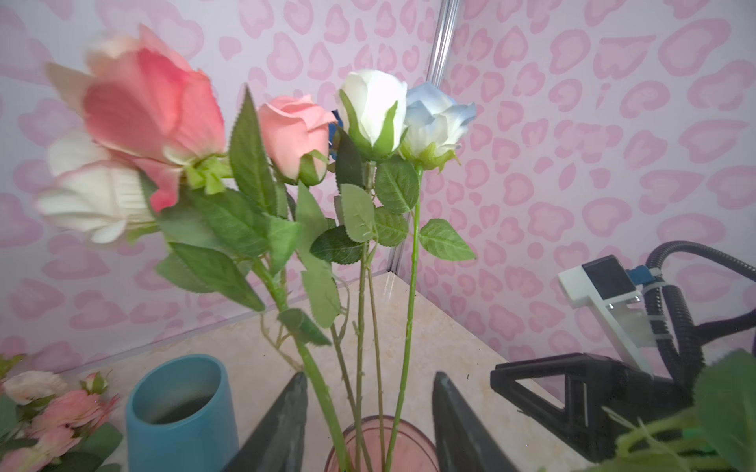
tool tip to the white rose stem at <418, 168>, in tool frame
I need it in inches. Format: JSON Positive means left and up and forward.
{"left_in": -1.9, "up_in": 1.3, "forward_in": 7.0}
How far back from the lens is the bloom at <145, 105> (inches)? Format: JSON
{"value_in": 4.6}
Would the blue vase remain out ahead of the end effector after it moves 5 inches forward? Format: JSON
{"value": false}
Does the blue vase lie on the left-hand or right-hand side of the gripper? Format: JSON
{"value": "left"}
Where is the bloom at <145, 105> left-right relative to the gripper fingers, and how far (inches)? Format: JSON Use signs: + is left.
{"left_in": 3.8}
